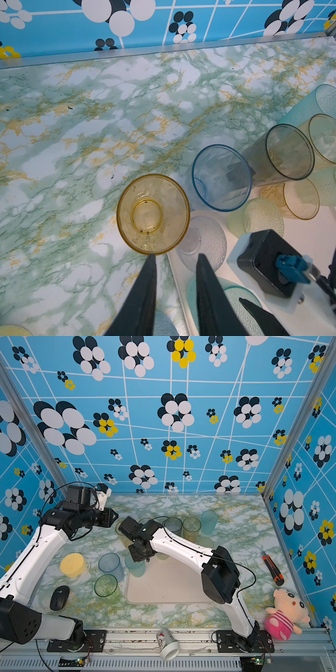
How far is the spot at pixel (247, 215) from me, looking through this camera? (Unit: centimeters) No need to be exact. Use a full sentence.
The camera sees the spot at pixel (247, 215) at a depth of 30 centimeters.
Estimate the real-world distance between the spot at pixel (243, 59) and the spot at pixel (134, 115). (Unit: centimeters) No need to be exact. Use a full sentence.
The vector from the spot at pixel (243, 59) to the spot at pixel (134, 115) has a length of 34 centimeters.
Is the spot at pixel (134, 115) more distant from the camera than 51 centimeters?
No.
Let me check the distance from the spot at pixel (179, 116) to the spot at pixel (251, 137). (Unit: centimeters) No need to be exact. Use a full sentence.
The actual distance between the spot at pixel (179, 116) and the spot at pixel (251, 137) is close to 17 centimeters.
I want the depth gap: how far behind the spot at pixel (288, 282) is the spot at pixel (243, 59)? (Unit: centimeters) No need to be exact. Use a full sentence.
Along the optical axis, the spot at pixel (243, 59) is offset behind the spot at pixel (288, 282) by 35 centimeters.
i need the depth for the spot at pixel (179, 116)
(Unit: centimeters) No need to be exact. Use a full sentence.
The camera is separated from the spot at pixel (179, 116) by 41 centimeters.
